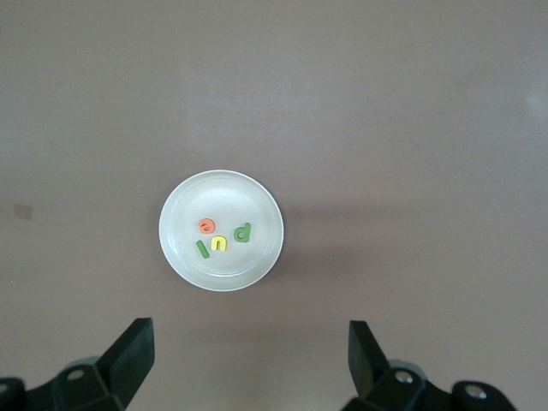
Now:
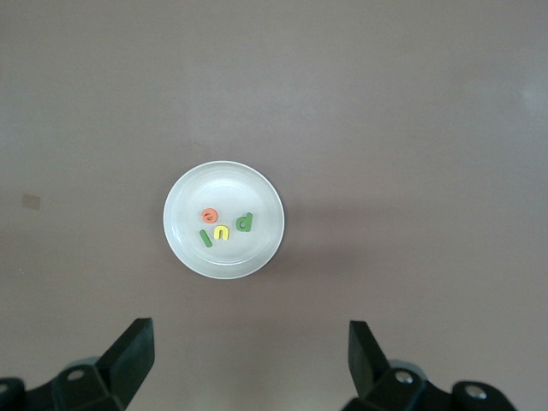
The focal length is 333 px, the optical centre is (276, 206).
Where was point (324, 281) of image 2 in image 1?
[325, 292]
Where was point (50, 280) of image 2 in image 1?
[43, 292]
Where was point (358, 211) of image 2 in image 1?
[359, 220]
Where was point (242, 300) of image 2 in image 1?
[241, 313]
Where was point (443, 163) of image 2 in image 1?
[446, 172]
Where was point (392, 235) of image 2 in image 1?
[394, 245]
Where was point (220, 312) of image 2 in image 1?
[218, 325]
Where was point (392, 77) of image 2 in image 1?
[394, 83]
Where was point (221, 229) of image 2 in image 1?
[218, 239]
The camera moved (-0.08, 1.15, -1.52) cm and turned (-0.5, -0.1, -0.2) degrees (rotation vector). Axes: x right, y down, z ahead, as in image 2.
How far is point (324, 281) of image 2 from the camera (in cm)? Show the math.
Match in image 1: (325, 292)
Lens distortion: small
With the camera's turn undone = (325, 292) rotated by (0.5, 0.1, 0.2) degrees = (325, 289)
Disparity in y = 289 - 281 = 8 px, too small to triangulate
Depth by eye ≈ 58.6 cm
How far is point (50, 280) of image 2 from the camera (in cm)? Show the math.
Match in image 1: (43, 292)
Lens distortion: small
With the camera's turn undone = (43, 292) rotated by (0.5, 0.1, 0.2) degrees = (44, 288)
Disparity in y = 288 - 280 = 8 px, too small to triangulate
Depth by eye ≈ 58.5 cm
